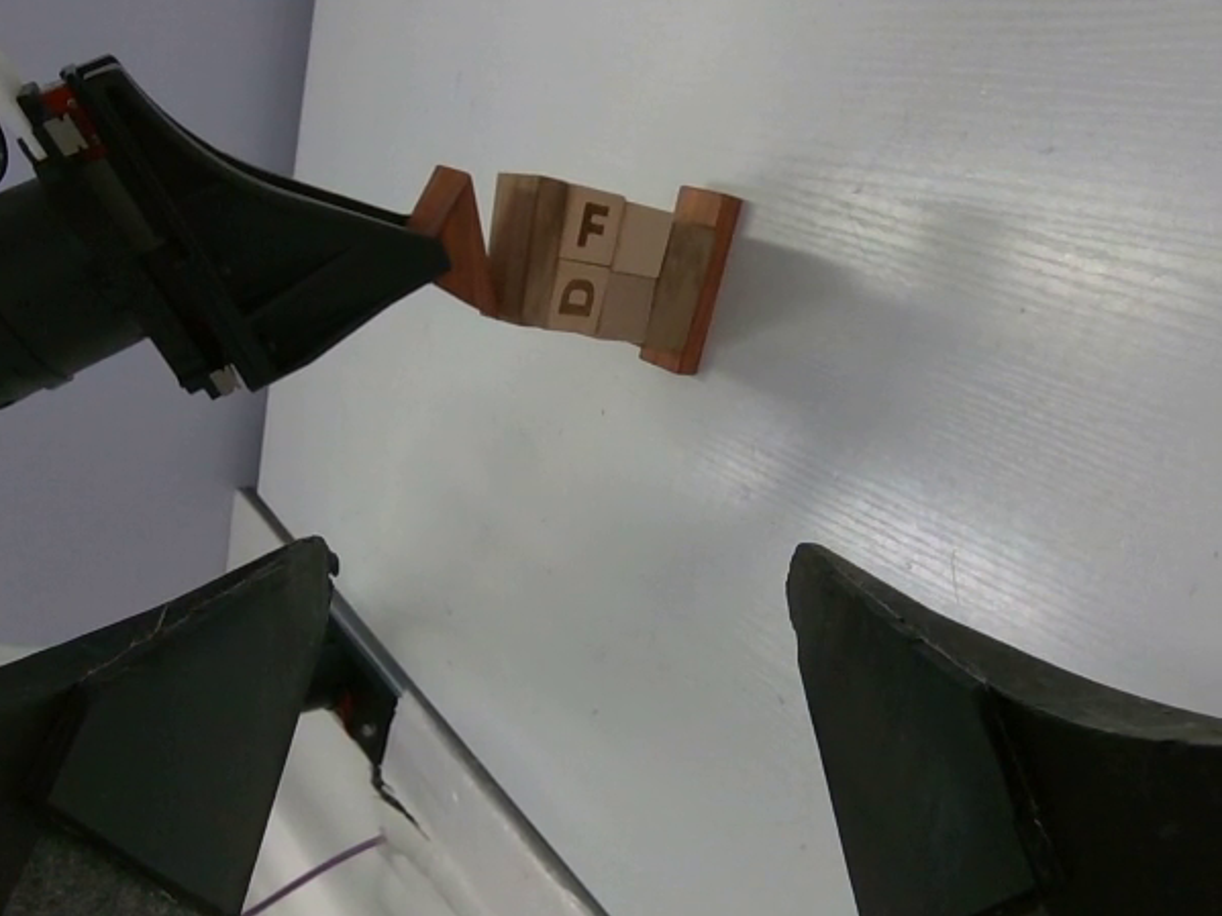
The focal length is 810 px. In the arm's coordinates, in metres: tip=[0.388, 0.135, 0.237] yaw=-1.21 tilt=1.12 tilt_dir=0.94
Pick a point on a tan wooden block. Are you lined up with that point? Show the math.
Tan wooden block: pixel (594, 217)
Going straight down, the gripper lands at: (1027, 499)
Offset right in the image: about -0.136 m
Offset up in the image: about 0.113 m
Image right, in the arm's axes = (cos(yaw), sin(yaw)) = (cos(-1.21), sin(-1.21)) = (0.353, -0.936)
Image up, in the arm's axes = (-sin(yaw), cos(yaw)) = (0.936, 0.353)
Move = offset right * image right + offset up * image up = -0.136 * (0.353, -0.936) + 0.113 * (0.936, 0.353) = (0.058, 0.167) m
Goal = tip + move = (0.388, 0.135) + (0.058, 0.167) = (0.446, 0.302) m
Length of the move = sqrt(0.058^2 + 0.167^2) = 0.177 m
Lined up (within 0.02 m)? 0.177 >= 0.02, so no
